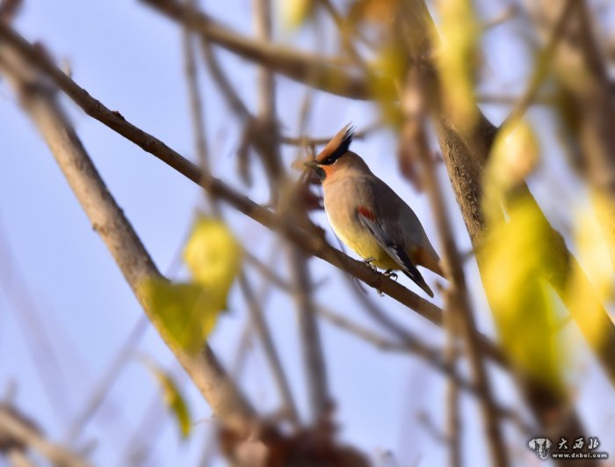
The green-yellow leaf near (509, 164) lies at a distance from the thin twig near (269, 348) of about 11.2 in.
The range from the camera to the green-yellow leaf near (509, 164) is 41.0 in.
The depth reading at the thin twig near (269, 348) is 47.0 in.
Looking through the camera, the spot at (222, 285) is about 36.4 in away.
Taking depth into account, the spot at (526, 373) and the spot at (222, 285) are 8.5 in apart.
